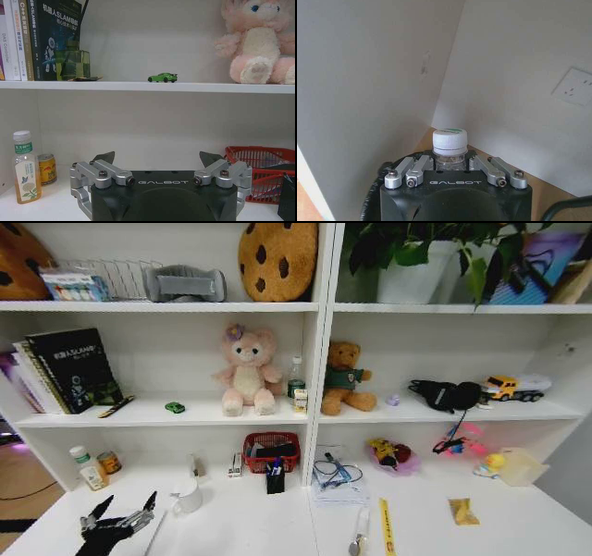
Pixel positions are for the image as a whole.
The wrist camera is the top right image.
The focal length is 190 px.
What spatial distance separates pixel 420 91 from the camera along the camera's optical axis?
463 mm

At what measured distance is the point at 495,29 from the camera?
50.3cm

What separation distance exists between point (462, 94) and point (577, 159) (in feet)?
1.44

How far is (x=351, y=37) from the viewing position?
18.3 centimetres

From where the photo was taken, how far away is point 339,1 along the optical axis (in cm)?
15.4

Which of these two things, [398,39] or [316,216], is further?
[316,216]

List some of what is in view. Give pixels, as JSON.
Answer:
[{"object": "small clear bottle", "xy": [450, 140]}]

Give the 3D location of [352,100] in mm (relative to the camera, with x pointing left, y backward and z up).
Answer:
(113, -228, 13)

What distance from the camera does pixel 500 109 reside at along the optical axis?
63.1cm

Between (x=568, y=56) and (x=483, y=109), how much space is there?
284 millimetres

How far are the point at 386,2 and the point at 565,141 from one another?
2.106 feet

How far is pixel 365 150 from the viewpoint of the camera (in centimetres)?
32.0

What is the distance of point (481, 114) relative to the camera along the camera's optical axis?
0.67 meters

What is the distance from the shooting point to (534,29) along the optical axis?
1.540 ft

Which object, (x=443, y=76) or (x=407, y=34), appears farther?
(x=443, y=76)

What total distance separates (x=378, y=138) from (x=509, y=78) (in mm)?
409

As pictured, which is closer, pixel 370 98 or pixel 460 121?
pixel 370 98

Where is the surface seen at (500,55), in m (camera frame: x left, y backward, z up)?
(-0.158, -0.535, 0.155)
